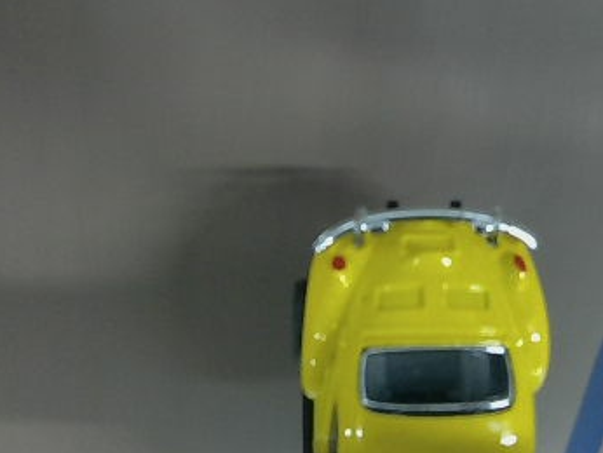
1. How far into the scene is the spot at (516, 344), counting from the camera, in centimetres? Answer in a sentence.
The depth of the spot at (516, 344) is 13.9 centimetres.
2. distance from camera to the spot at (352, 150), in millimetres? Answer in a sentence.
The distance from the camera to the spot at (352, 150) is 177 millimetres.
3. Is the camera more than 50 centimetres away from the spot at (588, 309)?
No.
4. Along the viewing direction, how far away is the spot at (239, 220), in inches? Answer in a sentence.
The spot at (239, 220) is at a depth of 7.2 inches.
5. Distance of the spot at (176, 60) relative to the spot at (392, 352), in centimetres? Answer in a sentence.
Going straight from the spot at (392, 352) to the spot at (176, 60) covers 7.4 centimetres.
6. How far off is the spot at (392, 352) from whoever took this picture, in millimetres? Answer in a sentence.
The spot at (392, 352) is at a depth of 138 millimetres.
